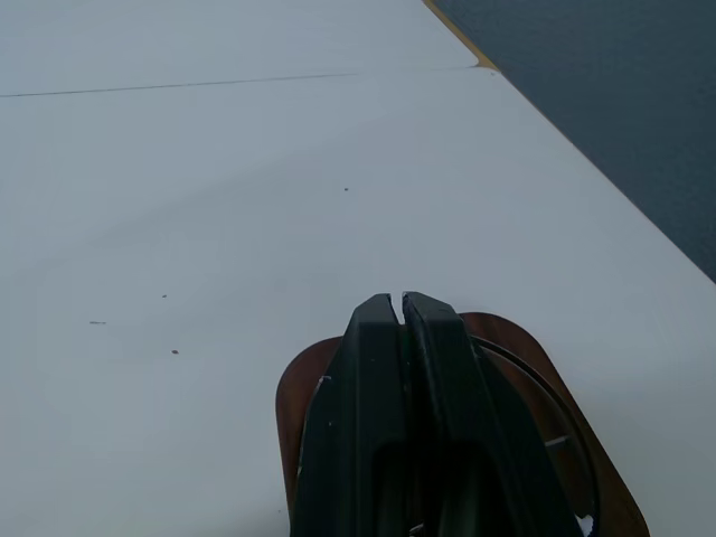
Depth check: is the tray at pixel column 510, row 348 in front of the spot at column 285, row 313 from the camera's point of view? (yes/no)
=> yes
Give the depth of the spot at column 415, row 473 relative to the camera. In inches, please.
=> ~2.5 in
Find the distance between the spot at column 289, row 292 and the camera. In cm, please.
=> ~17.2 cm
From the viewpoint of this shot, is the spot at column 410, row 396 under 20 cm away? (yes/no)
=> yes
